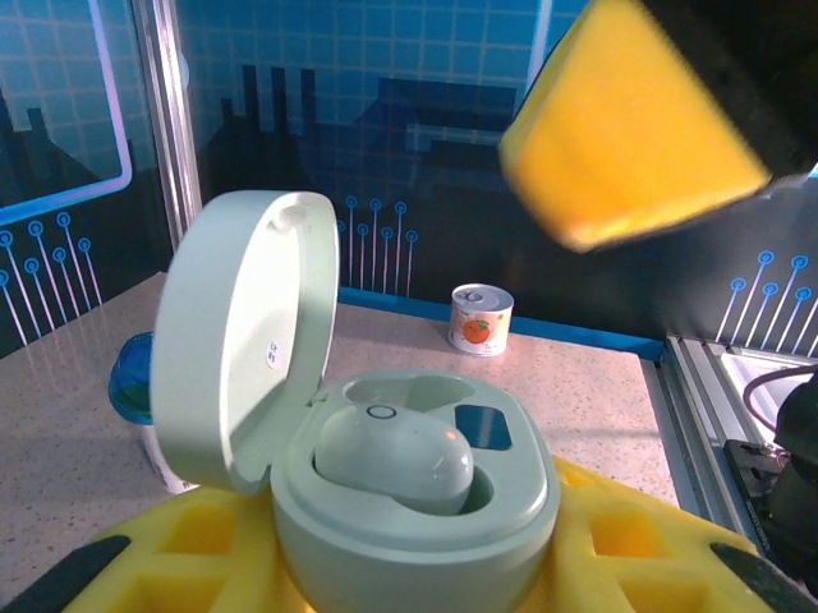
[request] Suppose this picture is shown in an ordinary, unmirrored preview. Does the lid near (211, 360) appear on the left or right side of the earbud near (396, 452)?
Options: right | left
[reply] left
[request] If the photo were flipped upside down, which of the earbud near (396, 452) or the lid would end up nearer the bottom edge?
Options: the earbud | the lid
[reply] the lid
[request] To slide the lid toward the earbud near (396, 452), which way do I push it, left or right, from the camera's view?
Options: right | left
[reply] right
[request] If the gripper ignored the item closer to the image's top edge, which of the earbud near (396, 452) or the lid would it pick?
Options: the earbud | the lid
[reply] the earbud
